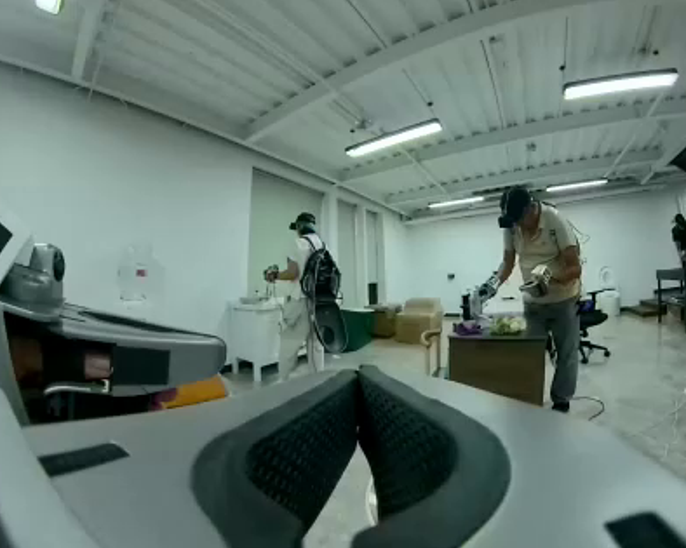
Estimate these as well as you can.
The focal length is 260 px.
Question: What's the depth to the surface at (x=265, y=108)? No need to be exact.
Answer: 2.4 meters

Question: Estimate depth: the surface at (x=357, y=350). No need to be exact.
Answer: 3.7 meters

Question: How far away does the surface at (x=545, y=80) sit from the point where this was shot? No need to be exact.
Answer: 1.7 meters

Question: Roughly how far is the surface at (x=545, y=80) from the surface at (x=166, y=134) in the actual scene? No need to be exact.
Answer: 3.9 meters

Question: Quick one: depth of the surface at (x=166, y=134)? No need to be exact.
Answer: 2.2 meters

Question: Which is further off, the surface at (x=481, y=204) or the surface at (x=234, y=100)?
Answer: The surface at (x=481, y=204)

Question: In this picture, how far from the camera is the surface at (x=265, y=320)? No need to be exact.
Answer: 2.6 meters

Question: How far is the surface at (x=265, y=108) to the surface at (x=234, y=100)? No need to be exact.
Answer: 0.3 meters

